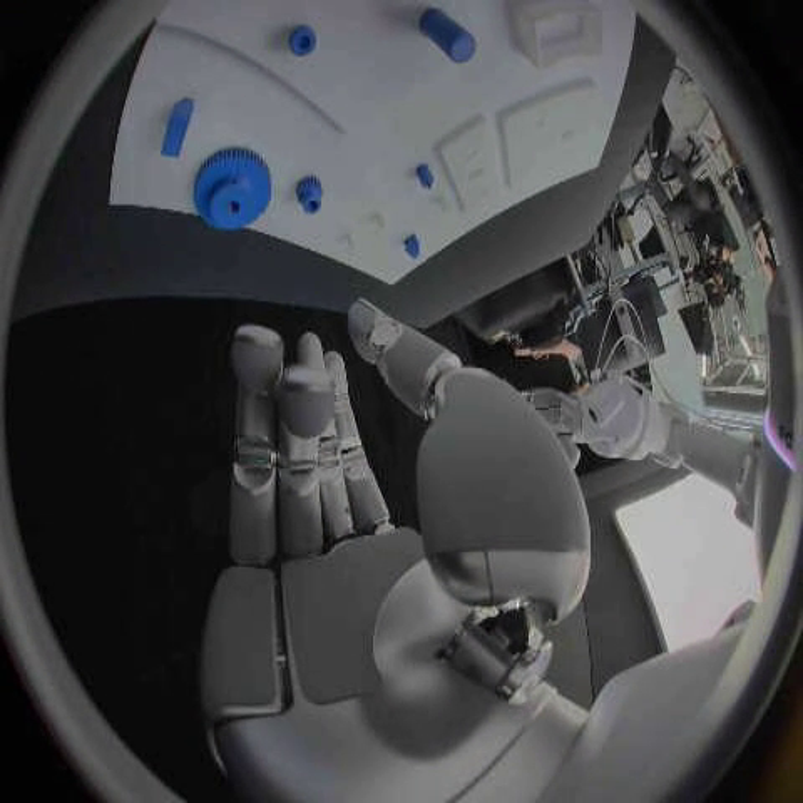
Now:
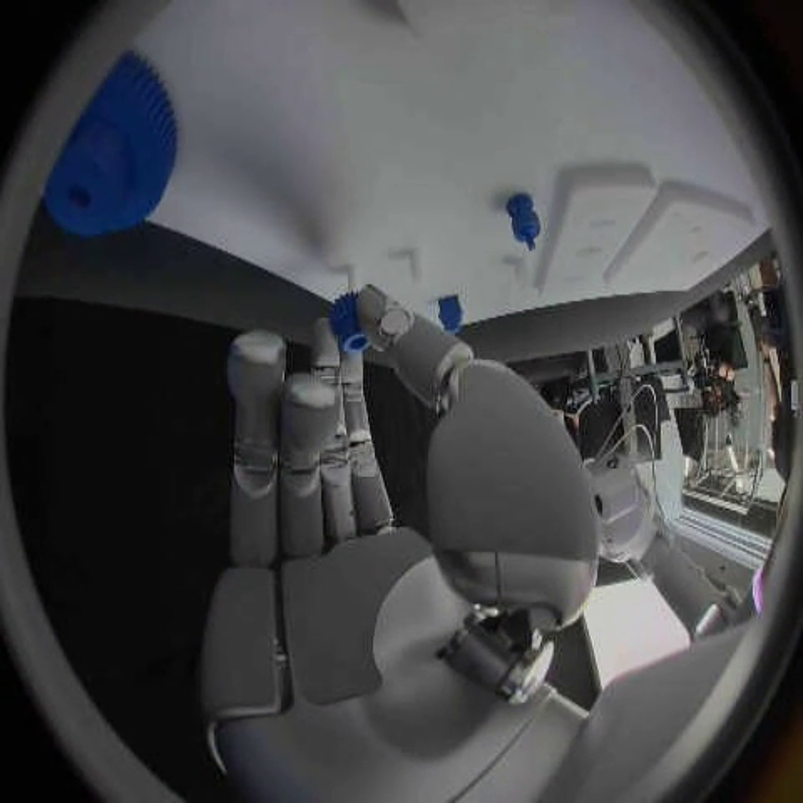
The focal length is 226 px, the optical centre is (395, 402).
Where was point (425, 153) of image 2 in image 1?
[370, 168]
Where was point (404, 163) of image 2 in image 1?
[362, 175]
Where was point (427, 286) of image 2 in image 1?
[391, 232]
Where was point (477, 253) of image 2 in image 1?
[413, 203]
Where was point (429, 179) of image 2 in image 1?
[375, 178]
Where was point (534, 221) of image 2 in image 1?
[431, 175]
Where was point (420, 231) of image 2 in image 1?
[378, 202]
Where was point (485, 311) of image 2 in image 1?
[440, 241]
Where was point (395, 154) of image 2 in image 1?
[358, 174]
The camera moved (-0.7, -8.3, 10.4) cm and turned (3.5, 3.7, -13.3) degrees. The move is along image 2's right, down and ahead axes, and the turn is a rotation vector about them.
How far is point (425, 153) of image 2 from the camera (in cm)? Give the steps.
Match in image 1: (370, 168)
Lens distortion: too large to triangulate
Depth ≈ 6.5 cm
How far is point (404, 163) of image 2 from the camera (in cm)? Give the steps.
Match in image 1: (362, 175)
Lens distortion: too large to triangulate
Depth ≈ 6.9 cm
